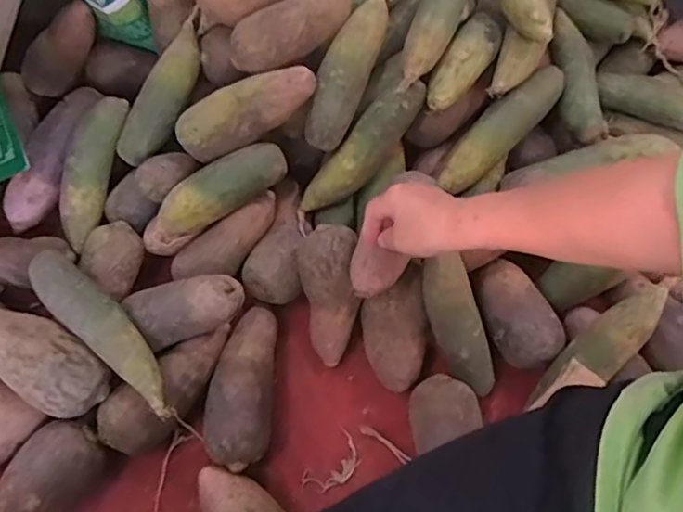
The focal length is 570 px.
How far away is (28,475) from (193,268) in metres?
0.277

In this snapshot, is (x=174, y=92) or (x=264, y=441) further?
(x=174, y=92)

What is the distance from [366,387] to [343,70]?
382 millimetres

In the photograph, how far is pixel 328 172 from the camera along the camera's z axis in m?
0.707

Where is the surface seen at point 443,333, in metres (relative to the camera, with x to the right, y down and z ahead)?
(0.116, 0.089, 0.651)

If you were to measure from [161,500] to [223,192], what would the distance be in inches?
14.13

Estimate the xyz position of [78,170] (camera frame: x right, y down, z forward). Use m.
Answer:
(-0.328, -0.107, 0.707)

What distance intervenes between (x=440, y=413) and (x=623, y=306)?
0.231 meters

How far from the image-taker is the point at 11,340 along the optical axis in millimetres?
595

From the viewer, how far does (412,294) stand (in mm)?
649

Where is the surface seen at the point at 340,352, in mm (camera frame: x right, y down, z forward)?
(-2, 116, 686)

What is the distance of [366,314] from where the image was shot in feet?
2.219

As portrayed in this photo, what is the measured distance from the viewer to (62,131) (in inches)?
28.76

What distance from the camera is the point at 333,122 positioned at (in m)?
0.672

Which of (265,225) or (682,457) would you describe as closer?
(682,457)

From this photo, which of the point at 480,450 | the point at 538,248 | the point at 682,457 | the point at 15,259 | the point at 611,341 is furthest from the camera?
the point at 15,259

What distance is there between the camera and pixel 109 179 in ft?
2.408

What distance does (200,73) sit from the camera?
0.746 metres

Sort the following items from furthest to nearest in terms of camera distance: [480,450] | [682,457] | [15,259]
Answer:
[15,259] > [480,450] > [682,457]

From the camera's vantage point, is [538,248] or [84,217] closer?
[538,248]

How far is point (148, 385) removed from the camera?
0.606 metres

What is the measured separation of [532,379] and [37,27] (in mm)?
903

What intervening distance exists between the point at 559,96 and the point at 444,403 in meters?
0.409
